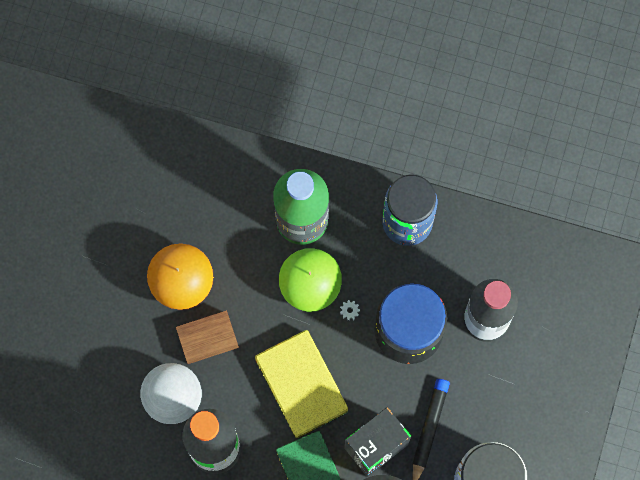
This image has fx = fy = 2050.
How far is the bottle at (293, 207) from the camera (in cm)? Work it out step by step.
Physical span ≈ 6.2 cm
Endpoints: (274, 207), (328, 207)
Span in the image = 328 − 274 = 54 px
Depth = focal length × physical span / span in the image = 2050 × 6.2 / 54 = 235.4 cm
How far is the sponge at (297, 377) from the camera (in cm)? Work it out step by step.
Physical span ≈ 11.0 cm
Endpoints: (280, 343), (322, 425)
Span in the image = √((322 − 280)² + (425 − 343)²) = 92 px
Depth = focal length × physical span / span in the image = 2050 × 11.0 / 92 = 245.1 cm
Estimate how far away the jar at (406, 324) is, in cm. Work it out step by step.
Physical span ≈ 8.3 cm
Endpoints: (375, 324), (446, 324)
Span in the image = 446 − 375 = 71 px
Depth = focal length × physical span / span in the image = 2050 × 8.3 / 71 = 239.6 cm
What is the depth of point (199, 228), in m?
2.493
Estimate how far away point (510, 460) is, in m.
2.338
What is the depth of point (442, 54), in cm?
320.5
